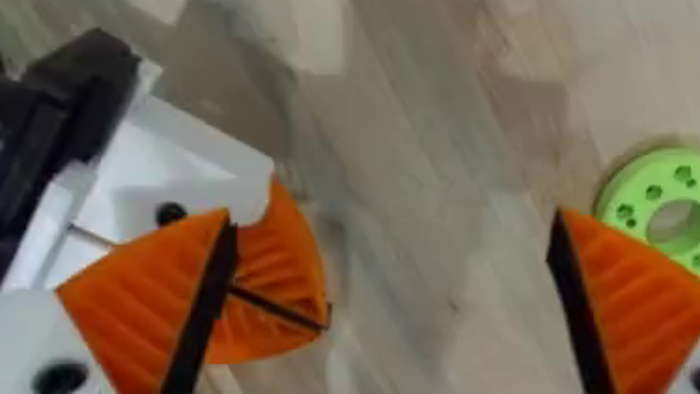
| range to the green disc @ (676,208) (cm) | 41.0 |
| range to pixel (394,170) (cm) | 40.4 |
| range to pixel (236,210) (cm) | 22.1 |
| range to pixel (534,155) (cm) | 40.0 |
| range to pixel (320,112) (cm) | 39.1 |
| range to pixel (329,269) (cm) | 43.1 |
